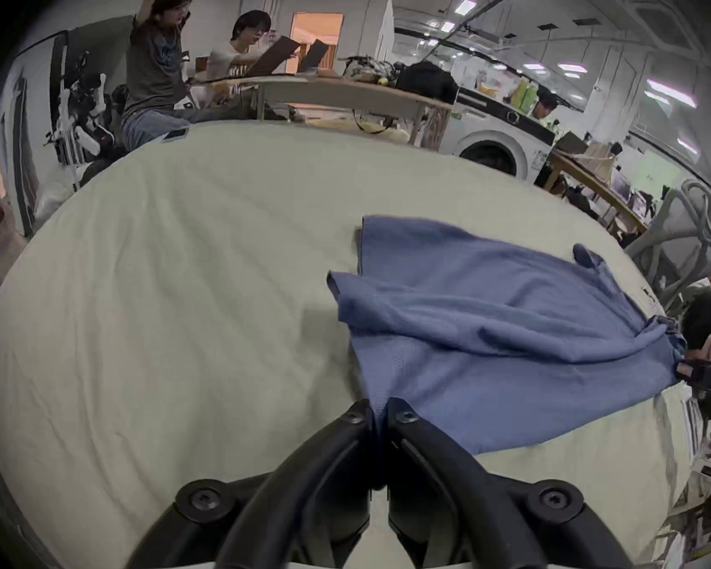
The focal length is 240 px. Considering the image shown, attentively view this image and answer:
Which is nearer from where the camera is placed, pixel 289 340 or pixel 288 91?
pixel 289 340

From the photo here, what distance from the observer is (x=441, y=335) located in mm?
176

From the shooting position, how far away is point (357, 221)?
312 millimetres

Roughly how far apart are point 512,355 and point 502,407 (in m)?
0.055

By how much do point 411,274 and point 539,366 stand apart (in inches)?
6.41

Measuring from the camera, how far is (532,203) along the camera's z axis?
1.910ft

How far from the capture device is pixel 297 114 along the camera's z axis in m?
1.326

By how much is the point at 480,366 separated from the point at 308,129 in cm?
79.7

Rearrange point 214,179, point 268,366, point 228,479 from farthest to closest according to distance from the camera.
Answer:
point 214,179 > point 268,366 > point 228,479

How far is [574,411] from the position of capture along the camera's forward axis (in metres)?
0.146

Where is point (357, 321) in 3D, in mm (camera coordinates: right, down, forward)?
(1, 27, 174)

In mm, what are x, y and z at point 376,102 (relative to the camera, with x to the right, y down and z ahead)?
(66, -726, 789)

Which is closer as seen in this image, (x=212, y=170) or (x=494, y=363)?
(x=494, y=363)

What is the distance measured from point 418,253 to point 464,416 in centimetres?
17.5

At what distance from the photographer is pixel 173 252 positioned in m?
0.227

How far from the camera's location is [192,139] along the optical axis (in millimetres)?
526

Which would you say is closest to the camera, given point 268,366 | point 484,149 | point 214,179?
point 268,366

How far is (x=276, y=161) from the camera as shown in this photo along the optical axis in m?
0.425

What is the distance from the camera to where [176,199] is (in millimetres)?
297

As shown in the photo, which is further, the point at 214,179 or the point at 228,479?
the point at 214,179

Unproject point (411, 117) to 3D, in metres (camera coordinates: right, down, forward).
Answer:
(0.233, -0.746, 0.894)

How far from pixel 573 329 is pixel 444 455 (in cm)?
28.7

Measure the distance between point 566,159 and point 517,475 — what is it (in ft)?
4.796
